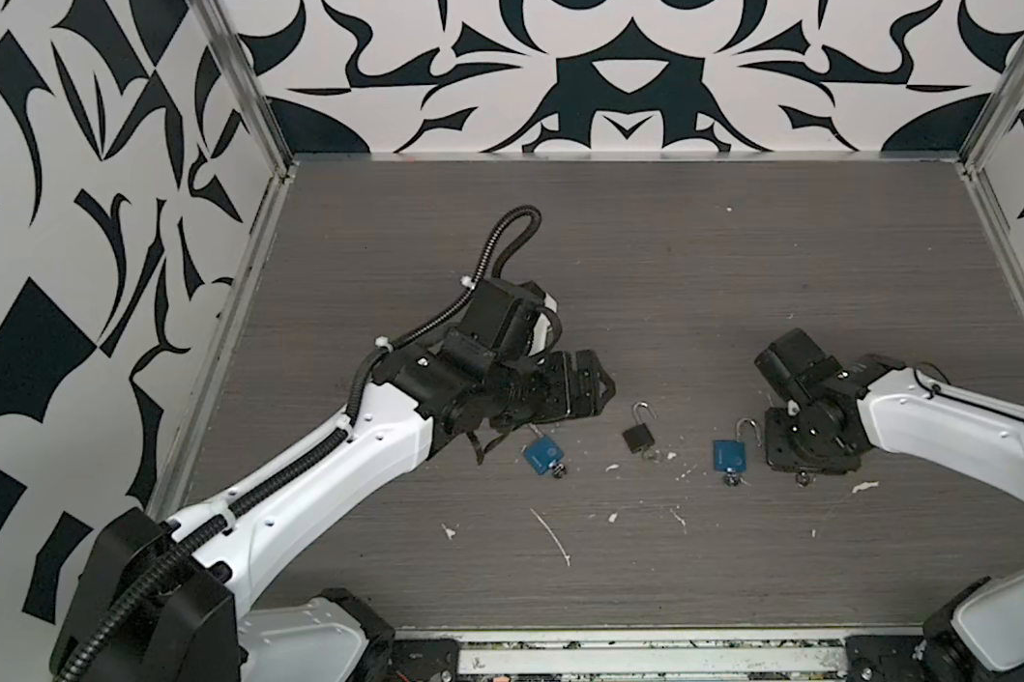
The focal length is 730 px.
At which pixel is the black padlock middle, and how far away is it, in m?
(638, 437), 0.926 m
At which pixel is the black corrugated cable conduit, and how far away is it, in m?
(508, 214), 0.660 m
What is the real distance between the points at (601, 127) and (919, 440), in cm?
77.7
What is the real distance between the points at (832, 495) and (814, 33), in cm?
66.1
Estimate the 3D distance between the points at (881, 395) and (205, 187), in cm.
95.1
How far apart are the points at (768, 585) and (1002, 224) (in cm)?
75.6
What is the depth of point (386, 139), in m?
1.26
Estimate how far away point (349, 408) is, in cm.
53.3
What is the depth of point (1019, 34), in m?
1.11
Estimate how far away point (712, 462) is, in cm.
90.4
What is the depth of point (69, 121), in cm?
79.7
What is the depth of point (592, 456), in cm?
91.5
